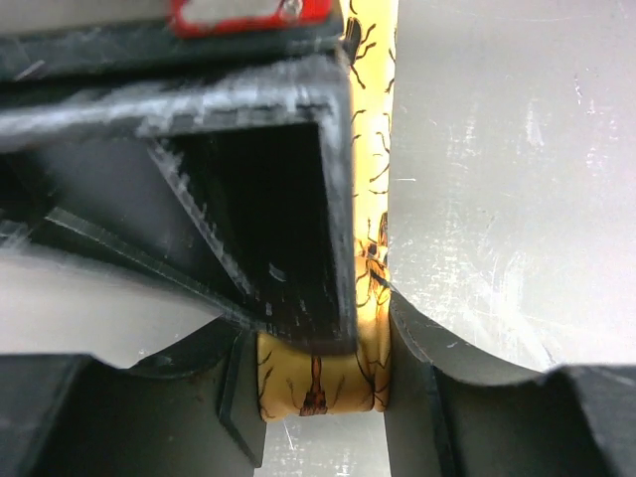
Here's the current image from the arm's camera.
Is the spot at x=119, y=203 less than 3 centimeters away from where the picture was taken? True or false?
False.
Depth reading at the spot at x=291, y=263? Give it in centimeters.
8.0 centimeters.
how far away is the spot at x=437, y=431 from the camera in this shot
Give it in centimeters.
6.9 centimeters.
